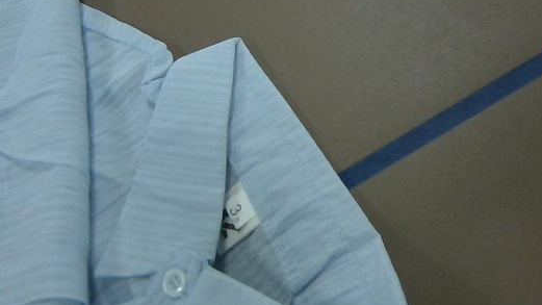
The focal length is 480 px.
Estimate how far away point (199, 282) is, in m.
0.195
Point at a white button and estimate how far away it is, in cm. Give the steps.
Pixel: (174, 282)
Opposite edges: (174, 269), (174, 298)
Size in the image = 298 - 269 = 29 px
Actual size ≈ 1.2 cm
Depth = focal length · actual size / size in the image = 480 · 1.2 / 29 = 19.9 cm
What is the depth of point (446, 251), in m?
0.198
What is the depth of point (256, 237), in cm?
21.4
